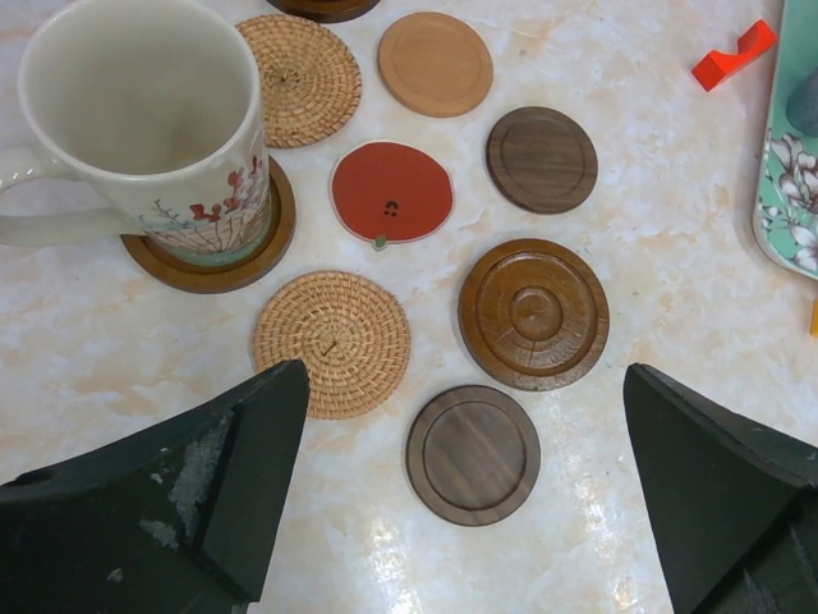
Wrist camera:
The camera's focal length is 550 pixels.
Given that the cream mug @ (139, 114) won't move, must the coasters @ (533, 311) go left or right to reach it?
left

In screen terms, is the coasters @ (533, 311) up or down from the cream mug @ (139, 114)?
down

